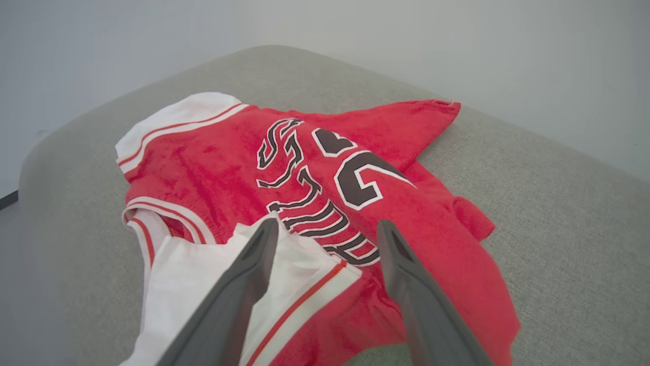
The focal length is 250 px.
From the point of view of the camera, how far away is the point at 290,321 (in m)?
0.140

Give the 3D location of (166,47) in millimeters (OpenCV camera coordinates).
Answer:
(-562, -548, 861)

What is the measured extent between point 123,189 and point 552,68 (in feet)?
2.141

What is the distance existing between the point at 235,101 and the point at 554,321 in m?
0.352

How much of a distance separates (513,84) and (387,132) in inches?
15.49

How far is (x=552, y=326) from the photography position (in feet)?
0.476

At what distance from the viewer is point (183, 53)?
912 mm

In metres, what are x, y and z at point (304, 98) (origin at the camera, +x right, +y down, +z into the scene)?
(-0.028, -0.143, 0.343)

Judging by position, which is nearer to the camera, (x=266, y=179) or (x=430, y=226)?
(x=430, y=226)

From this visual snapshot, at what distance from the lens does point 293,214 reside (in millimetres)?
198

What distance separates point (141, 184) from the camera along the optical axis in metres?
0.236

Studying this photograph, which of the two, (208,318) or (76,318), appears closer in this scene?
(208,318)

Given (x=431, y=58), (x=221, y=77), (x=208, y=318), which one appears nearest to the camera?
(x=208, y=318)

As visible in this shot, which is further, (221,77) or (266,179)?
(221,77)

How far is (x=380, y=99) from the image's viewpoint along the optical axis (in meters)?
0.335

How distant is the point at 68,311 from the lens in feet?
0.646

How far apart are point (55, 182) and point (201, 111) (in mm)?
217

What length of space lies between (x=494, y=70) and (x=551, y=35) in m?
0.095

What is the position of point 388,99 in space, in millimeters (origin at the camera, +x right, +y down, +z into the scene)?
(84, -136, 332)

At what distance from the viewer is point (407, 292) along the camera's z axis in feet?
0.254

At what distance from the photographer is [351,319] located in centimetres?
13.4

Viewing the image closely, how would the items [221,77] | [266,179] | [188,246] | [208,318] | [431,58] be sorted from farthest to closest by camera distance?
[431,58]
[221,77]
[266,179]
[188,246]
[208,318]

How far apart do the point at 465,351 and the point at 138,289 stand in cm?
23.5
